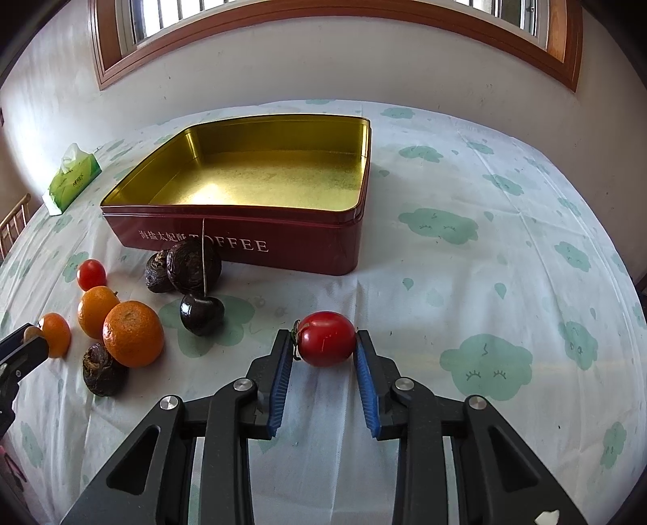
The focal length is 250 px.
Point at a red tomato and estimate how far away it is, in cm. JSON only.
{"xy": [324, 336], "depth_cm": 10.7}
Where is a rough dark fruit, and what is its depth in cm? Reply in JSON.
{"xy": [182, 257], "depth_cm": 13.8}
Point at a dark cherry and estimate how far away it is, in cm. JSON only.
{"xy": [201, 314], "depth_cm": 12.6}
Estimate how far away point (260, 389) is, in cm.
7.2
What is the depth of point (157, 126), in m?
0.449
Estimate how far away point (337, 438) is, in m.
0.102
